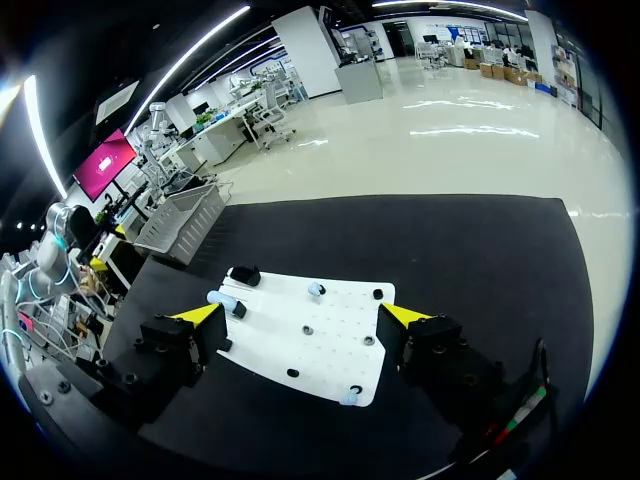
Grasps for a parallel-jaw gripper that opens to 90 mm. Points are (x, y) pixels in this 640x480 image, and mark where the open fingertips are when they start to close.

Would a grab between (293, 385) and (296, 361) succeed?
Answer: Yes

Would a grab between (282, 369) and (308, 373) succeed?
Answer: Yes

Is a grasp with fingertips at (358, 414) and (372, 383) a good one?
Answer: No

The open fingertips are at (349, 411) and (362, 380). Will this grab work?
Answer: Yes

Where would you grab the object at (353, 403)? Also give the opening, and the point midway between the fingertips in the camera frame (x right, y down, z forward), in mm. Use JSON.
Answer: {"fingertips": [[331, 387], [373, 406]], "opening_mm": 53, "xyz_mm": [47, 178, 175]}

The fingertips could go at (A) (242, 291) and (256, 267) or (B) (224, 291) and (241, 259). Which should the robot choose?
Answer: A

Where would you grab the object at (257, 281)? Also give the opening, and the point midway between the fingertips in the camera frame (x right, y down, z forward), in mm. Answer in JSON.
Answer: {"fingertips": [[238, 295], [255, 262]], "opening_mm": 68, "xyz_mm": [-104, 77, 347]}

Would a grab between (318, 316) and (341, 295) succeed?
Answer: No

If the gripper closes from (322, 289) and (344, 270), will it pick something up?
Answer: No

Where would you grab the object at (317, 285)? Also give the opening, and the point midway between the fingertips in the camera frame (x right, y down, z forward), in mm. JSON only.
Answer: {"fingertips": [[307, 301], [330, 283]], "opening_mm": 41, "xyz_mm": [14, 80, 283]}

